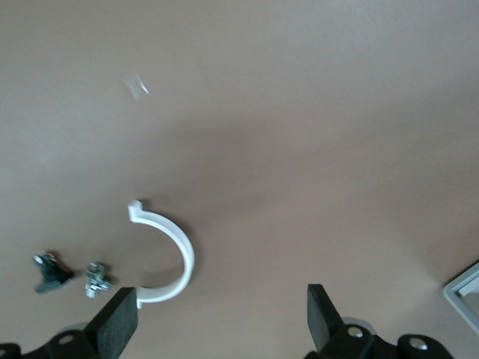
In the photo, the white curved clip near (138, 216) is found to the left of the gripper.
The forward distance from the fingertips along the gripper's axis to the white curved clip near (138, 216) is 274 mm.
